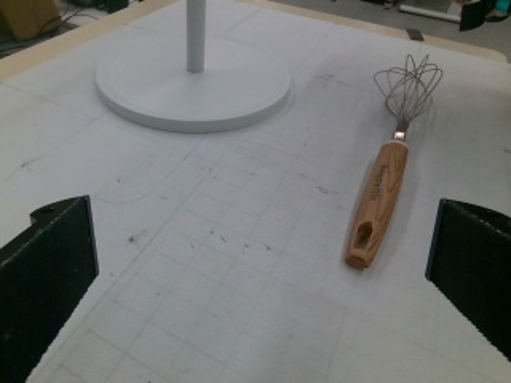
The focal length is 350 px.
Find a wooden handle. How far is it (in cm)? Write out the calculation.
Position in the image: (371, 219)
Edges: (361, 199), (393, 209)
Span in the image = √((393 - 361)² + (209 - 199)²) = 34 px
True span ≈ 2.2 cm
Depth = focal length × true span / span in the image = 350 × 2.2 / 34 = 22.6 cm
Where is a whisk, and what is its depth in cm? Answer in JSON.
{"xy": [406, 83], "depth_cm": 41.1}
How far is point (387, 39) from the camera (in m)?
0.511
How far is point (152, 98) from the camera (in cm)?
33.3
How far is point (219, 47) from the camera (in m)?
0.426
